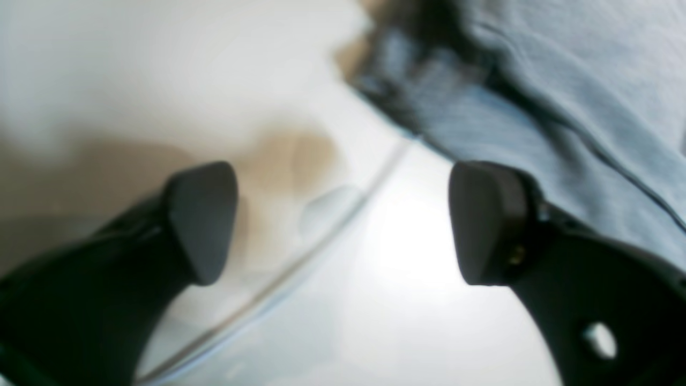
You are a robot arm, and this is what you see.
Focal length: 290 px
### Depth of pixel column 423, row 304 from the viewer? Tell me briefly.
Pixel column 423, row 304 lies at roughly 17.0 centimetres from the camera.

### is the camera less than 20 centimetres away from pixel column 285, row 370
Yes

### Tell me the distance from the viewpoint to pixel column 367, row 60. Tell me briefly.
From the viewpoint of this photo, pixel column 367, row 60 is 16.5 centimetres away.

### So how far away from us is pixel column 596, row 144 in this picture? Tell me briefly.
The z-distance from the camera to pixel column 596, row 144 is 16.9 centimetres.

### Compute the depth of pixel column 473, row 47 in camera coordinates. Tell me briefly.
Measured from the camera, pixel column 473, row 47 is 17.1 centimetres away.

